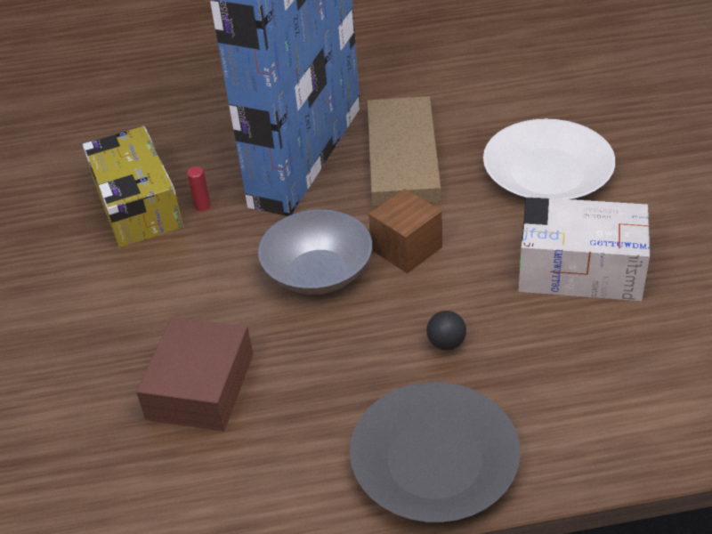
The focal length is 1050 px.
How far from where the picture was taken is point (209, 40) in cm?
149.7

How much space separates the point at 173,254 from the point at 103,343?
0.470 ft

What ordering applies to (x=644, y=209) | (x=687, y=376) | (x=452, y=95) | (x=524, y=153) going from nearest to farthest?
(x=687, y=376)
(x=644, y=209)
(x=524, y=153)
(x=452, y=95)

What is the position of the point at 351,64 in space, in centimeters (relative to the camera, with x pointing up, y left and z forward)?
(25.0, 0.6, 128.9)

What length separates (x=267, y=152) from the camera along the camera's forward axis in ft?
3.781

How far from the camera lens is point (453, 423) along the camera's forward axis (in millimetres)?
981

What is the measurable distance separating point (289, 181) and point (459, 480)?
1.368ft

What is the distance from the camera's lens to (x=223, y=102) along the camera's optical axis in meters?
1.384

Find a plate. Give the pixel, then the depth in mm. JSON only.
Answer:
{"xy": [434, 451], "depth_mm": 959}

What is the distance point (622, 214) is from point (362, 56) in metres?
0.507

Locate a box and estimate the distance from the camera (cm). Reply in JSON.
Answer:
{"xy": [196, 374], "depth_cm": 99.1}

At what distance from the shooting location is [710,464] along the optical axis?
3.069 ft

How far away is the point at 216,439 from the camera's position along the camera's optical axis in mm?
991

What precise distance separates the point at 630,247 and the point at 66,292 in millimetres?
603

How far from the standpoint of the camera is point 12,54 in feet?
4.932

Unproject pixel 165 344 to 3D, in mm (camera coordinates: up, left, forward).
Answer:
(-76, 186, 1021)

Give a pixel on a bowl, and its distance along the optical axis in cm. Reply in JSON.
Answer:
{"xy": [315, 251], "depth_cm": 116.1}

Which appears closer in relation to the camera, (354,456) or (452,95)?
(354,456)

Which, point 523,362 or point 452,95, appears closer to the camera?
point 523,362

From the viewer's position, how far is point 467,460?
950 mm
